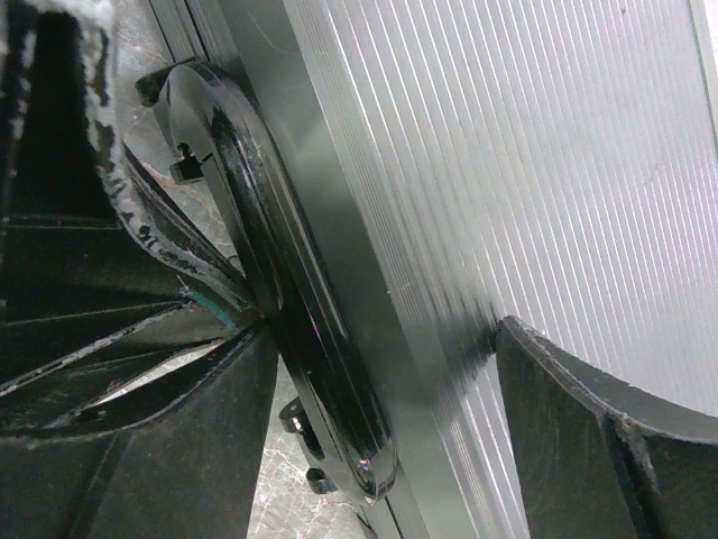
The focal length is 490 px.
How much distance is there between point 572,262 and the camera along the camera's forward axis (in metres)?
0.17

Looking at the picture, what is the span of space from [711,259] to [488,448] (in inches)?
5.58

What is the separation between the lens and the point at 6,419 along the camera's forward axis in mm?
105

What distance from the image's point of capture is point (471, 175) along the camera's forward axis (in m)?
0.14

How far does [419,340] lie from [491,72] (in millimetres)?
85

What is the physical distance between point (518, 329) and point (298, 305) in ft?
0.19

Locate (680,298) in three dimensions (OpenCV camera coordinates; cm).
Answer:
(13.5, 1.2, 19.4)

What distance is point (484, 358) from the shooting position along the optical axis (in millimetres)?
147

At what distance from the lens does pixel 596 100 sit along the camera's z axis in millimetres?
169

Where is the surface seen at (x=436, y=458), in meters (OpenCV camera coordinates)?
(0.023, 0.056, 0.142)

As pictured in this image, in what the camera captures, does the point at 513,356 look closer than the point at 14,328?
No

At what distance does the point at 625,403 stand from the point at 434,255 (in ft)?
0.23

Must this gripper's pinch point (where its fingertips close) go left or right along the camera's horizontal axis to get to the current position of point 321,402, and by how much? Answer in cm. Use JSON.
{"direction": "left", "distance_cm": 1.8}

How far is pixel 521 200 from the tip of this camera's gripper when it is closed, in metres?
0.06

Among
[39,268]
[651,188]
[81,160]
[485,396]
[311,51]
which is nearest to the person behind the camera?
[81,160]

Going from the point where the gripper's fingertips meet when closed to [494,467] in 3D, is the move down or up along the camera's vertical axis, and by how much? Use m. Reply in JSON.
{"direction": "down", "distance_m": 0.046}

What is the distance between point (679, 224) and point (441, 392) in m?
0.13

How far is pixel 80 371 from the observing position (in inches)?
4.58

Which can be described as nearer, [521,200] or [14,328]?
[14,328]

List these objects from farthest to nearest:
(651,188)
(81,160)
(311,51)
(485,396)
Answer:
1. (651,188)
2. (485,396)
3. (311,51)
4. (81,160)

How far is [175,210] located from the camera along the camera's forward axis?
0.12 m

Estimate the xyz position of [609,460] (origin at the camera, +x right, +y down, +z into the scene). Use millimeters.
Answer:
(37, 29, 70)

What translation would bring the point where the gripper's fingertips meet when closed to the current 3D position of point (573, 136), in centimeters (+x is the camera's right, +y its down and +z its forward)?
(6.6, -6.4, 1.5)

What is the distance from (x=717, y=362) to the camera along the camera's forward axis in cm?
20.7

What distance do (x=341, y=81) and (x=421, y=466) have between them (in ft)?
0.36

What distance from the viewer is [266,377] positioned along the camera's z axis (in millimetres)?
135

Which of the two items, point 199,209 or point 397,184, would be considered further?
point 199,209
